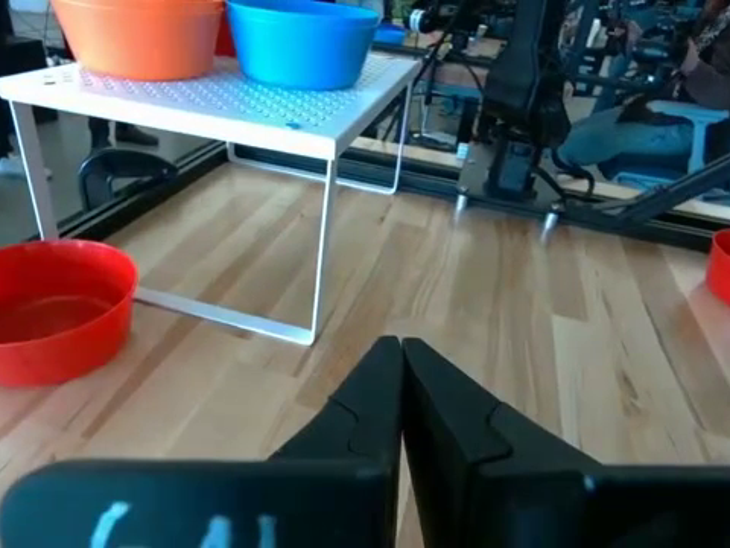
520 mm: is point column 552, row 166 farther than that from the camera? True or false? true
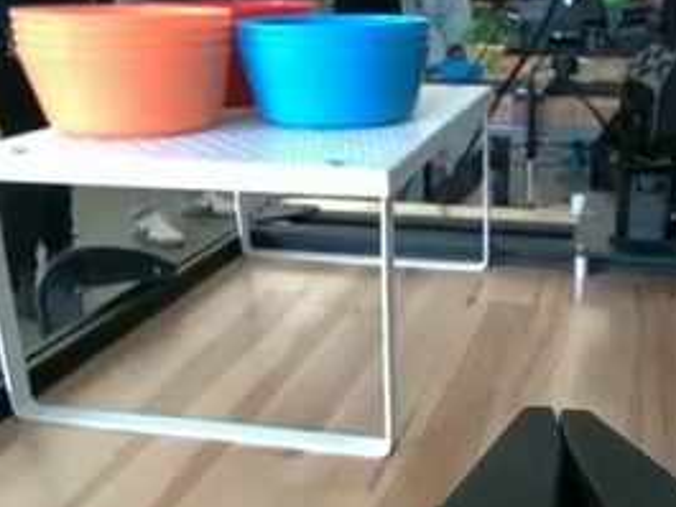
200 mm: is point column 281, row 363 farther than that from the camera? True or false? true
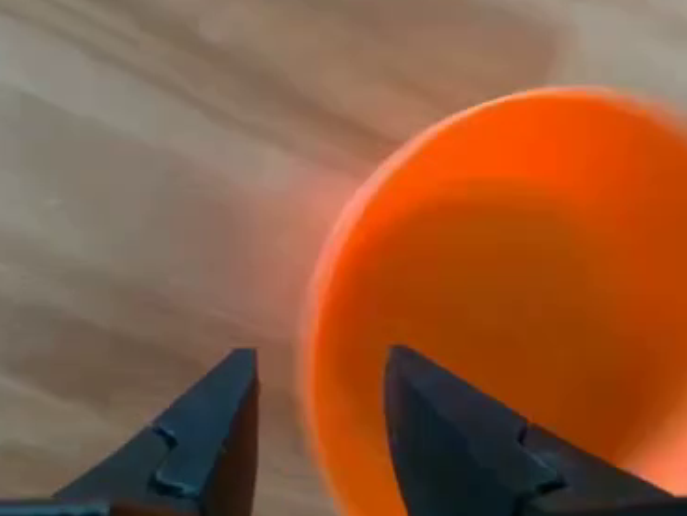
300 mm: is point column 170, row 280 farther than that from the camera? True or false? false
